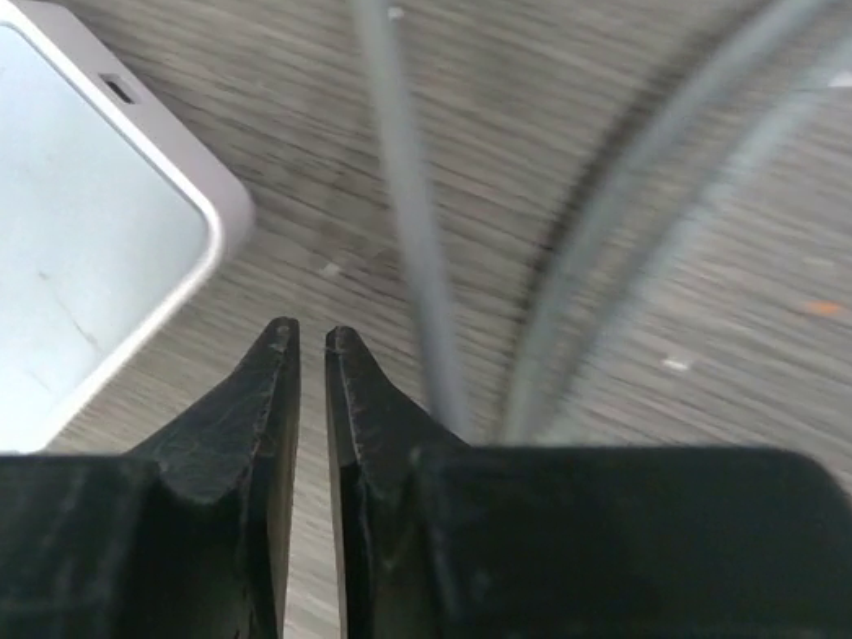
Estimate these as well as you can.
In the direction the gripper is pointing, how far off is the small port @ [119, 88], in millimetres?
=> 37
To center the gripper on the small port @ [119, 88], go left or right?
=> left
